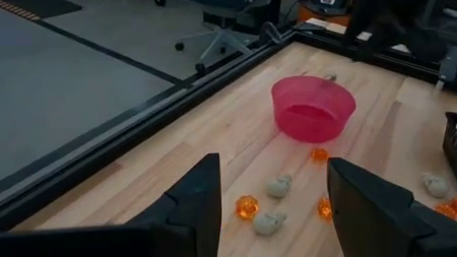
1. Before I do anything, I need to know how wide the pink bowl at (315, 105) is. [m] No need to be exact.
0.11m
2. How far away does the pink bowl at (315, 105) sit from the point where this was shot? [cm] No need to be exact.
51cm
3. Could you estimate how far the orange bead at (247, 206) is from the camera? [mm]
337mm
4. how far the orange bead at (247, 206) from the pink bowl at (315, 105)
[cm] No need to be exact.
23cm
